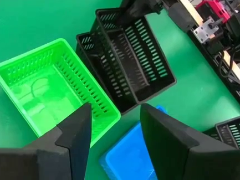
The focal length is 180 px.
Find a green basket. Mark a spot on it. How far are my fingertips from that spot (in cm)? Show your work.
Where the fingertips would meet: at (116, 113), depth ≈ 11.0 cm
Green basket: at (56, 88), depth ≈ 30.2 cm
Forward = object depth - fingertip depth = 30.2 - 11.0 = 19.2 cm
Right of the fingertips ≈ -8.2 cm
Down from the fingertips ≈ -0.7 cm
Distance = √(forward² + right² + down²) = √(19.2² + (-8.2)² + (-0.7)²) = 20.9 cm
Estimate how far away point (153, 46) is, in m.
0.341
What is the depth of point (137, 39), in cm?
35.7
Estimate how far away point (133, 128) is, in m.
0.299
